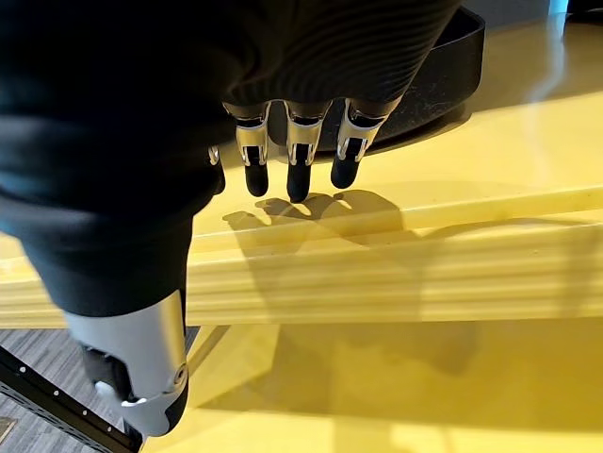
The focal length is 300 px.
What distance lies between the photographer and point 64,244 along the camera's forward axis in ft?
0.183

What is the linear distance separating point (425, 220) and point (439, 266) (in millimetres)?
22

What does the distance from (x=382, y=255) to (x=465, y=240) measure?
33 millimetres

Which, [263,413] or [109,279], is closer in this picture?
[109,279]

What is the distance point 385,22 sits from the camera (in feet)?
0.217

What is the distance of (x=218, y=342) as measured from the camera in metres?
0.552

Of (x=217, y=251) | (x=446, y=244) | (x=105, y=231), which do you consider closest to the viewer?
(x=105, y=231)

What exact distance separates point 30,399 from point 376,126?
20.62 inches

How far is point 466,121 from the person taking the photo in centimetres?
21.8

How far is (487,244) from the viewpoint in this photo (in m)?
0.122

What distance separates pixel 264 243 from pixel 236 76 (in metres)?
0.106

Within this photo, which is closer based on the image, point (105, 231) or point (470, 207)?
point (105, 231)

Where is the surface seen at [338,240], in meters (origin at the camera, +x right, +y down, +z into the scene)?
(0.026, -0.001, 0.145)

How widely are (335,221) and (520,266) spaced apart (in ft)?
0.261

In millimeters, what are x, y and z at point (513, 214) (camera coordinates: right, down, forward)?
(96, -12, 126)

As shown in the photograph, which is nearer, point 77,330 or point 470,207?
point 77,330

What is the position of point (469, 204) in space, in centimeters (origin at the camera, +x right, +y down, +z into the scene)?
(8.1, -1.7, 13.1)

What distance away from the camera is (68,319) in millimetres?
72

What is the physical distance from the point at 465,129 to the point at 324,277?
15.5cm

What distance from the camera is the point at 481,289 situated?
0.133 meters

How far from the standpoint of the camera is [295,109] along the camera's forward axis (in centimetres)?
13.4

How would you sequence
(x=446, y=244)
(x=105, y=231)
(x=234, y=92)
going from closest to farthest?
(x=105, y=231)
(x=234, y=92)
(x=446, y=244)

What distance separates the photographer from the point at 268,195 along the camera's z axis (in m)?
0.205
